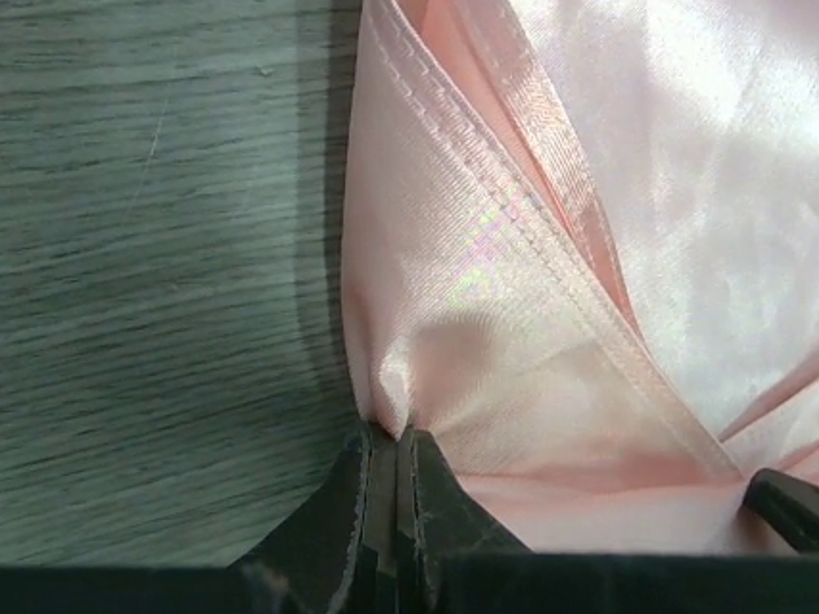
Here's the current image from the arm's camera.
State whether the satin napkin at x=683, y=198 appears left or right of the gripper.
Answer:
Easy: right.
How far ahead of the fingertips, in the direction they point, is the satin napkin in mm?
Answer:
About 57 millimeters.
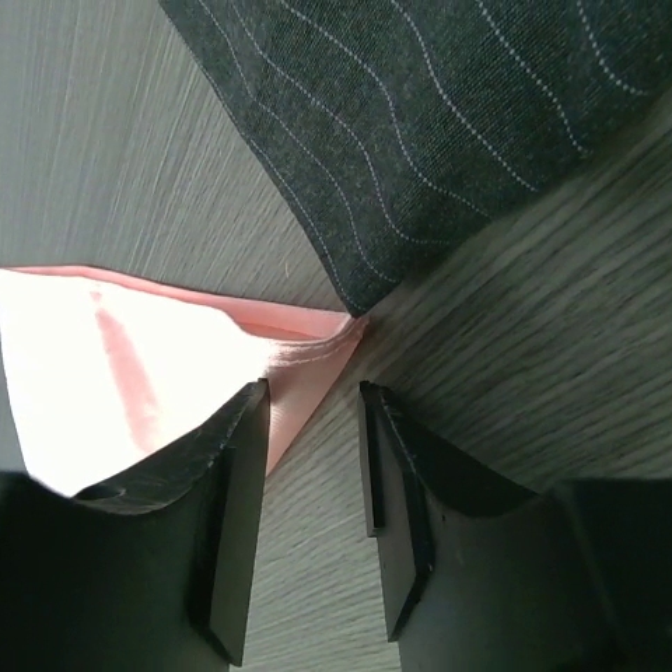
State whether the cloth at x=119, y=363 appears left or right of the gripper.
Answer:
Easy: left.
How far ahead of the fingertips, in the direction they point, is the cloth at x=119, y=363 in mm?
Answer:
About 83 millimeters.
